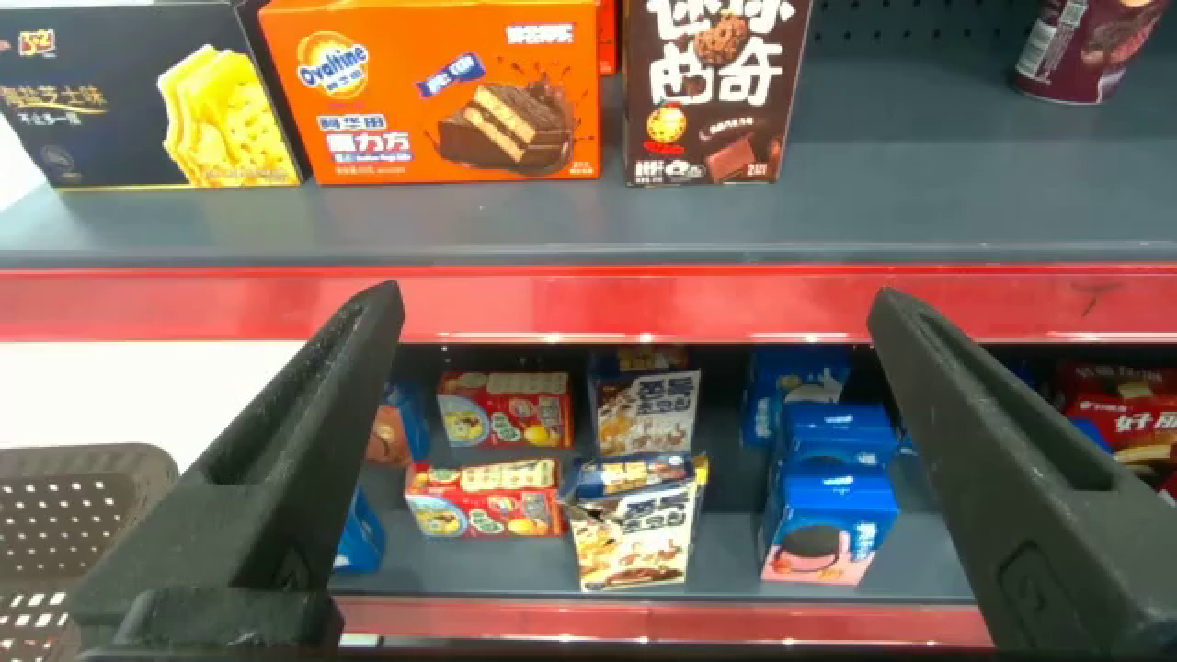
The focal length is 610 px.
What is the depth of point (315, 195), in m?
0.356
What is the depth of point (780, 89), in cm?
32.2
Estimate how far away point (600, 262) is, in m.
0.307
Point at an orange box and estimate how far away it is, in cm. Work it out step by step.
Pixel: (444, 89)
Endpoints: (285, 91), (598, 91)
Size in pixels = 598 - 285 = 313 px
Real size: about 16.8 cm
Depth = focal length * real size / size in pixels = 610 * 16.8 / 313 = 32.7 cm
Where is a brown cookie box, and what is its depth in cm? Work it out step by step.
Pixel: (712, 52)
Endpoints: (628, 92), (793, 92)
Size in pixels = 793 - 628 = 165 px
Real size: about 9.0 cm
Depth = focal length * real size / size in pixels = 610 * 9.0 / 165 = 33.3 cm
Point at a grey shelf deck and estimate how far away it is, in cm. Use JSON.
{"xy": [946, 171], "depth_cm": 36.8}
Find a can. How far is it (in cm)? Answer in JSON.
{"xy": [1089, 35], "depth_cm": 40.3}
